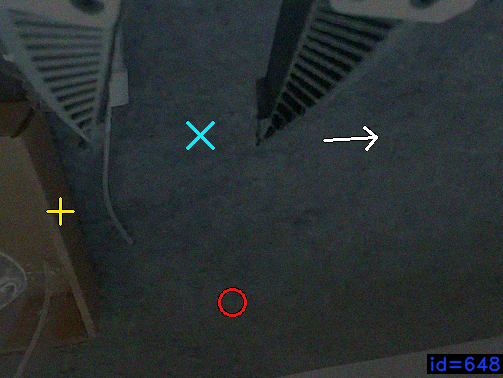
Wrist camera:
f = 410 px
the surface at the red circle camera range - 12.9 in
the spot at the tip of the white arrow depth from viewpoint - 10.5 in
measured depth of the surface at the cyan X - 9.6 in
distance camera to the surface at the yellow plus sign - 8.6 in
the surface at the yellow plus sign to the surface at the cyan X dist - 3.5 in
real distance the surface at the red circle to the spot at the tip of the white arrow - 6.7 in
